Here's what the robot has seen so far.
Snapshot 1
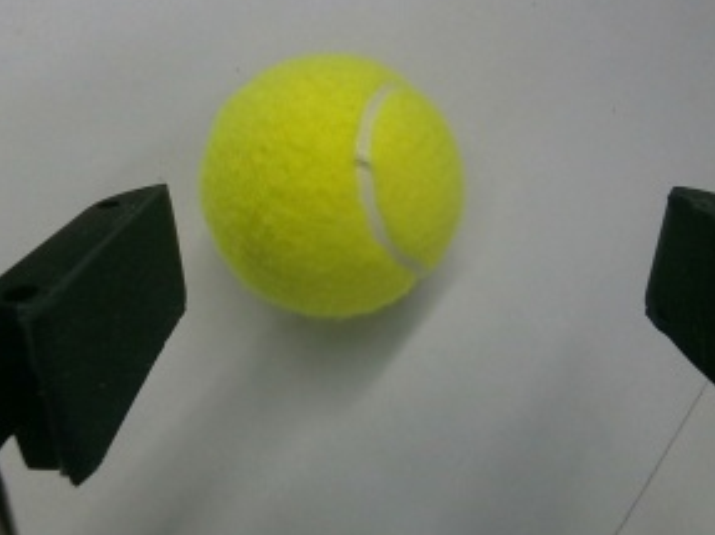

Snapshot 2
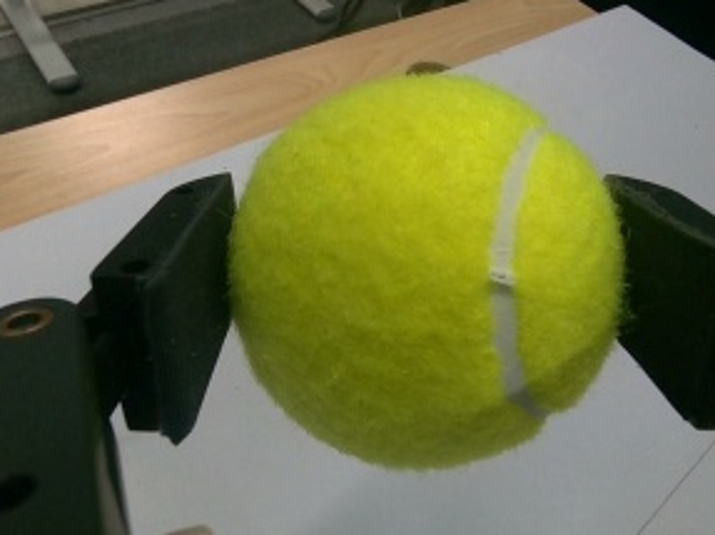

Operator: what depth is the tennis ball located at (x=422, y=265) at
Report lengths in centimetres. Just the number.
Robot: 7.7
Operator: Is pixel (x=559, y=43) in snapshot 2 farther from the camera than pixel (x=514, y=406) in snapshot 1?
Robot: yes
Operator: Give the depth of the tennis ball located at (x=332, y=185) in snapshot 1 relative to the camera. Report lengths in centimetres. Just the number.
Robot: 11.0
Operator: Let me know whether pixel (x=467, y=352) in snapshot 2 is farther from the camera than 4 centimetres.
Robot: yes
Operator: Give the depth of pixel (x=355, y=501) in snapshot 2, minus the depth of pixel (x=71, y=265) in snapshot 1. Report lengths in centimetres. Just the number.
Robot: 15.2
